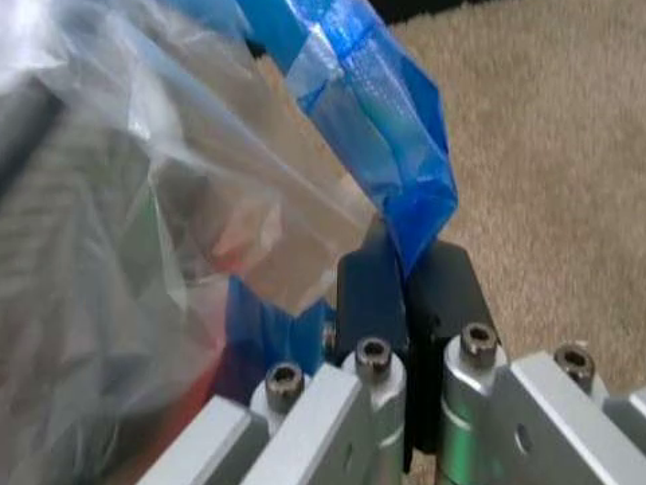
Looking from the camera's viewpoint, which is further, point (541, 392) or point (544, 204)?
point (544, 204)

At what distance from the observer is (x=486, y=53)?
42.3 cm

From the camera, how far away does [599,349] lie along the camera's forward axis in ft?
0.930

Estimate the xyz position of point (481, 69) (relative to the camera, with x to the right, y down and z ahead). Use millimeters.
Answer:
(154, -126, 415)

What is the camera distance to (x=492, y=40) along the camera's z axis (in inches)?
16.81

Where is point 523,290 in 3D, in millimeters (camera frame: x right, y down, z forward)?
(148, 27, 316)

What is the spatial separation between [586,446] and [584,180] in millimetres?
334

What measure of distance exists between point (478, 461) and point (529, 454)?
0.054ft

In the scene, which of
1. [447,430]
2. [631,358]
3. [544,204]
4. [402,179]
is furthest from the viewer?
[544,204]

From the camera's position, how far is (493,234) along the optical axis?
0.341 meters

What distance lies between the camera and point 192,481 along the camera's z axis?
6.6cm

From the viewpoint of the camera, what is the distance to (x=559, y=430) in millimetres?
66

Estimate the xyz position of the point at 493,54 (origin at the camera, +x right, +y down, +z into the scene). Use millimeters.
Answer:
(168, -139, 420)

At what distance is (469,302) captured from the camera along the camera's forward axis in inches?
3.99

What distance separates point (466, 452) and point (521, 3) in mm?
452

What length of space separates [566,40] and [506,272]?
20.9cm

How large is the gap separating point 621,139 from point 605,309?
0.417 feet

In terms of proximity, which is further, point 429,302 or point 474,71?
point 474,71

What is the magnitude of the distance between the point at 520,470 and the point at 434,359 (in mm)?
24

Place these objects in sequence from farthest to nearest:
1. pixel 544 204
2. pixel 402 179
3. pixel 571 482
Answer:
pixel 544 204, pixel 402 179, pixel 571 482

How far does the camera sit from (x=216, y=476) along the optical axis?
0.069 m

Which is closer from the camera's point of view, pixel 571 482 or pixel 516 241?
pixel 571 482

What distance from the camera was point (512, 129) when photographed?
0.379 meters
